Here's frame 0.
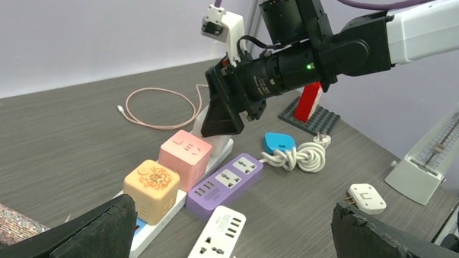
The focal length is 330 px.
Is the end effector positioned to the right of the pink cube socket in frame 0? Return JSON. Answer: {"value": true}
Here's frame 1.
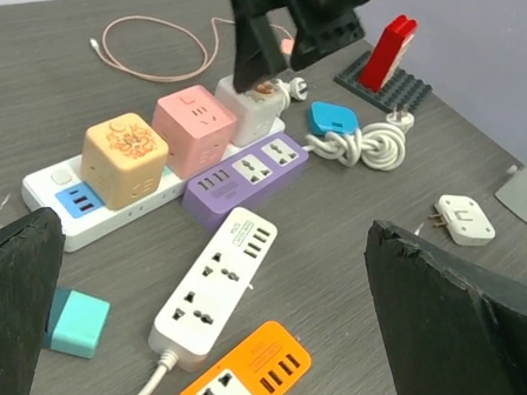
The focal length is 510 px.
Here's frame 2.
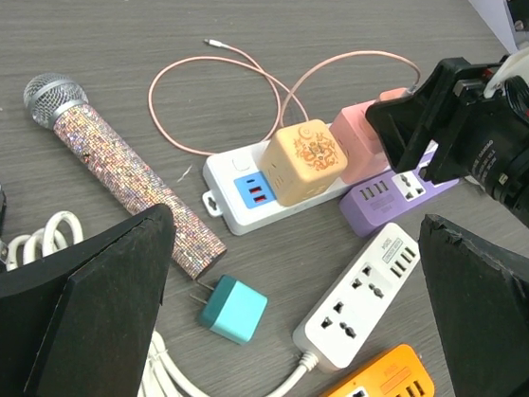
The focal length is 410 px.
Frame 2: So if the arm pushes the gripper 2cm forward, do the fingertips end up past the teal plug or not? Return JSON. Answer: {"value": false}
